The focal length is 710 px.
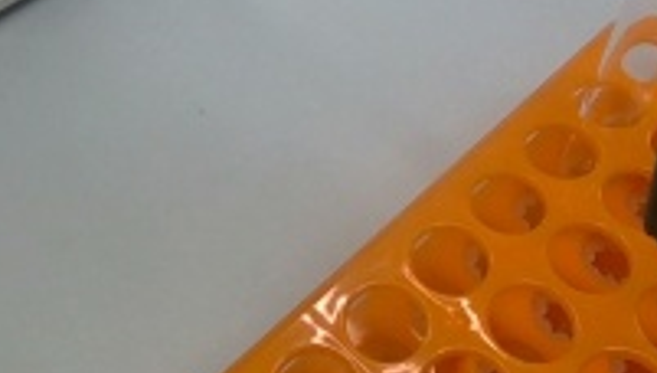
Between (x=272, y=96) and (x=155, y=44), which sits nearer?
(x=272, y=96)

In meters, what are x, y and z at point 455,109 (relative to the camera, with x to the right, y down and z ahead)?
(0.046, -0.029, 0.268)

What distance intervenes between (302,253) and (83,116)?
0.110 meters

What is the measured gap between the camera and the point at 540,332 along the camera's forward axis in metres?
0.170

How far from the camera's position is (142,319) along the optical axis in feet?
0.740

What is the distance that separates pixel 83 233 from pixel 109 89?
0.069 meters

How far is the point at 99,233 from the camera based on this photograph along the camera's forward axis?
0.244 m

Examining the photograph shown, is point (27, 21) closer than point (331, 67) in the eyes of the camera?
No

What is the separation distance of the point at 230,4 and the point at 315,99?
0.071 meters

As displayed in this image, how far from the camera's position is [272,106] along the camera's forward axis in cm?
27.5

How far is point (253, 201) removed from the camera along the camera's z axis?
250 millimetres

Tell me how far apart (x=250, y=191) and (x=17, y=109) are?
10.9 cm

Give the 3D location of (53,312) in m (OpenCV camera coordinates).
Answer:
(-0.089, 0.041, 0.228)

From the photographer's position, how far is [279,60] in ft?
0.947

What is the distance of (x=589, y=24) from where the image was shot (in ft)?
0.951

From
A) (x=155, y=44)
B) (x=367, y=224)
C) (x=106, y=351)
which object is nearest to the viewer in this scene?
(x=106, y=351)

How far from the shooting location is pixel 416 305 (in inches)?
6.69

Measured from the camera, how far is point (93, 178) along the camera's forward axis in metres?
0.259

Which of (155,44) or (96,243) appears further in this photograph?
(155,44)

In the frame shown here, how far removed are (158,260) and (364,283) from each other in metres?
0.091

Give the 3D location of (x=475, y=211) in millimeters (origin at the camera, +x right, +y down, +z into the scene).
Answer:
(36, 6, 187)

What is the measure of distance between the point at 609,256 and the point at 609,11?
0.151 metres

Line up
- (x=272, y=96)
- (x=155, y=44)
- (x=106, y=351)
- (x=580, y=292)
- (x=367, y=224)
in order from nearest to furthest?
(x=580, y=292), (x=106, y=351), (x=367, y=224), (x=272, y=96), (x=155, y=44)
